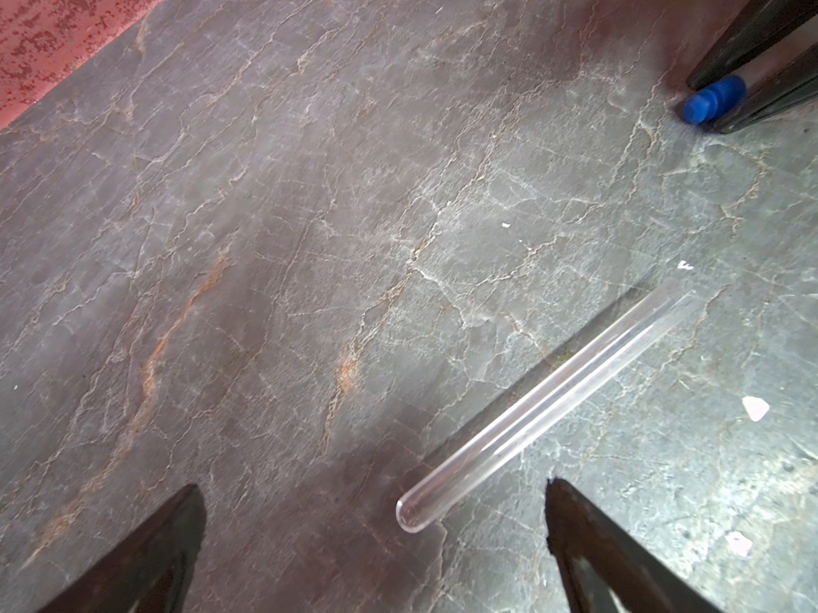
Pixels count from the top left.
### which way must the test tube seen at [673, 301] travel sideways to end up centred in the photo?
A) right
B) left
B) left

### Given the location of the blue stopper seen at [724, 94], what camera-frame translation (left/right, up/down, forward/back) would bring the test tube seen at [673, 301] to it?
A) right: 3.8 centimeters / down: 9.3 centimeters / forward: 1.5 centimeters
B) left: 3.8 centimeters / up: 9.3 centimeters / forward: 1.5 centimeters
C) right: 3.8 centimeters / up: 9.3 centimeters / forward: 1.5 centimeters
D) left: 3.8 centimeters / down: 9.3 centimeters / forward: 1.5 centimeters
C) right: 3.8 centimeters / up: 9.3 centimeters / forward: 1.5 centimeters

